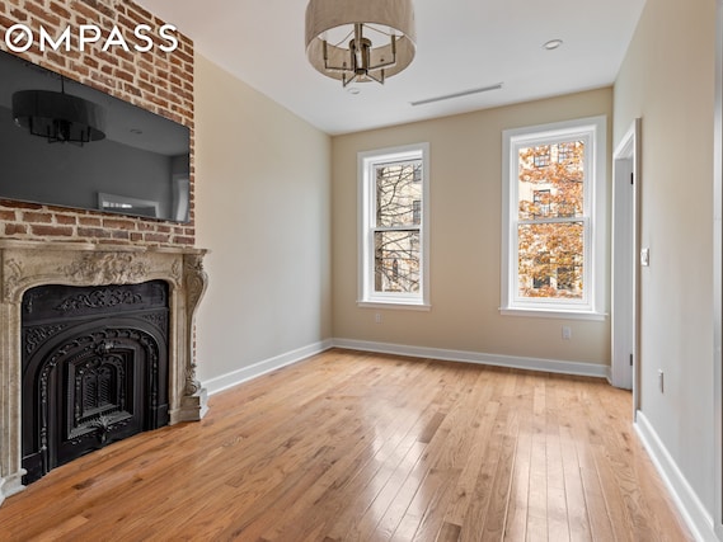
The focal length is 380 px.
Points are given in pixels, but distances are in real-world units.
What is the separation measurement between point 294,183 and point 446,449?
326 centimetres

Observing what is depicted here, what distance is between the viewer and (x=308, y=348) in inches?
186

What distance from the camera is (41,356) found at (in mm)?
2030

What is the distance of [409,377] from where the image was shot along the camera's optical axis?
385cm

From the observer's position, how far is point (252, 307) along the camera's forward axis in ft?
12.5

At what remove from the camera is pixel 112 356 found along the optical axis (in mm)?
2438

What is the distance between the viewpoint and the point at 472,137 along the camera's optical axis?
173 inches

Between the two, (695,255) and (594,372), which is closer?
(695,255)

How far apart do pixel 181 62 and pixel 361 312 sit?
3337mm

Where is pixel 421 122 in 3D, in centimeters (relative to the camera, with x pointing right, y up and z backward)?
(72, 180, -466)

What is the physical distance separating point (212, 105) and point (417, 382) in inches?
123

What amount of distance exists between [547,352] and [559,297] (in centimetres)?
60

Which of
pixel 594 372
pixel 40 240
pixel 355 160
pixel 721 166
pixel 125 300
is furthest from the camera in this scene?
pixel 355 160

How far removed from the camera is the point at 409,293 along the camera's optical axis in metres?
4.95

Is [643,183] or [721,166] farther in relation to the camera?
[643,183]

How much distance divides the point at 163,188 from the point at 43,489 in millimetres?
1922

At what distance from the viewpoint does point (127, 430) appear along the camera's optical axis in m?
2.50

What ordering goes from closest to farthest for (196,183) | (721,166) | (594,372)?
1. (721,166)
2. (196,183)
3. (594,372)

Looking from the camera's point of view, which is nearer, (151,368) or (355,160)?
(151,368)

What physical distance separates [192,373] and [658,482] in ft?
9.74

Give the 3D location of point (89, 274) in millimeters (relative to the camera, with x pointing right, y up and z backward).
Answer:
(-1570, -22, -2191)

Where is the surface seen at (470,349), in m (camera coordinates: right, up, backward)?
(1.26, -0.91, -4.44)

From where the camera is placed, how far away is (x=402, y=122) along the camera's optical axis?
4.72 metres
